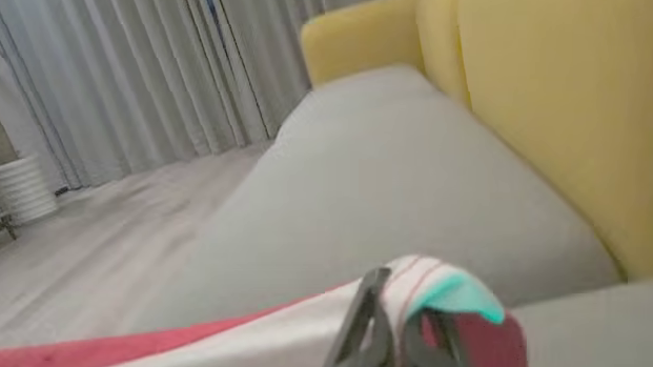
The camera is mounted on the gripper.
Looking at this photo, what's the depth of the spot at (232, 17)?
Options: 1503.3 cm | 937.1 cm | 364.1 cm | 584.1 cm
364.1 cm
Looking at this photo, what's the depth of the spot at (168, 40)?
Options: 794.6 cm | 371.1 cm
371.1 cm
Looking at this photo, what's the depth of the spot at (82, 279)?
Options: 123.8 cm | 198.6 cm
198.6 cm
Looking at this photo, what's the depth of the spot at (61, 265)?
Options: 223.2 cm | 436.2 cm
223.2 cm
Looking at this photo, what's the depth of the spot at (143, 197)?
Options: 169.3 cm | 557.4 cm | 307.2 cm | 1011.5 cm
307.2 cm
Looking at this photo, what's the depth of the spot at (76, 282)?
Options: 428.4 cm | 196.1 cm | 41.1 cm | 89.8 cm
196.1 cm
